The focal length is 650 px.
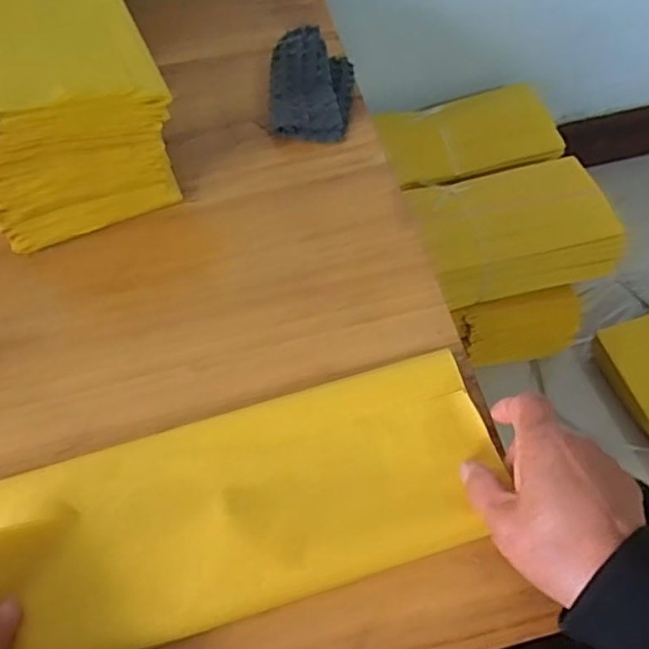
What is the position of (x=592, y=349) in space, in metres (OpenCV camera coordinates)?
(0.384, 0.036, 0.922)

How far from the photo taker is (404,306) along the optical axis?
0.463 meters

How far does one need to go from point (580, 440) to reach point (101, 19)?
42.6 centimetres

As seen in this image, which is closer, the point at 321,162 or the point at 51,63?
the point at 51,63

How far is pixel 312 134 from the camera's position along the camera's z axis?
0.545 meters

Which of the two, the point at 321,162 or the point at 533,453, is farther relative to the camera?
the point at 321,162

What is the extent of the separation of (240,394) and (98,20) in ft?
0.939

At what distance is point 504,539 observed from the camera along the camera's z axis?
333 mm

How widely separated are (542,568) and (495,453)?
0.088 metres

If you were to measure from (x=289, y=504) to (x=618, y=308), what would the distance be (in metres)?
0.764

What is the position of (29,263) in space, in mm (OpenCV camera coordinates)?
(-228, -47, 505)

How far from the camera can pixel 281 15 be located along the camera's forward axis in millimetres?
625

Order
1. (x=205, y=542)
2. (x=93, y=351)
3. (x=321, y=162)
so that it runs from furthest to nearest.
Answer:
(x=321, y=162), (x=93, y=351), (x=205, y=542)

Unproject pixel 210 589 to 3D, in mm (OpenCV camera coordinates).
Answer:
(-62, 146, 357)

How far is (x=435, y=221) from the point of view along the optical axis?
0.755 m

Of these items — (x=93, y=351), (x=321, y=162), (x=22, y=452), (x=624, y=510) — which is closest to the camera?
(x=624, y=510)

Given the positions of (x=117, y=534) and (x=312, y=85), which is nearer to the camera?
(x=117, y=534)

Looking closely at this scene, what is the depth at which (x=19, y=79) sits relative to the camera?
1.354 ft

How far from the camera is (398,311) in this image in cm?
46.2

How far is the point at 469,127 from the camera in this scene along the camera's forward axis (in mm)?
822

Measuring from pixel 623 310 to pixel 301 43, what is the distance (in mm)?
660

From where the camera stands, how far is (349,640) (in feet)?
1.158

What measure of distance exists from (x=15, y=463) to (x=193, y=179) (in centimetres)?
25.5
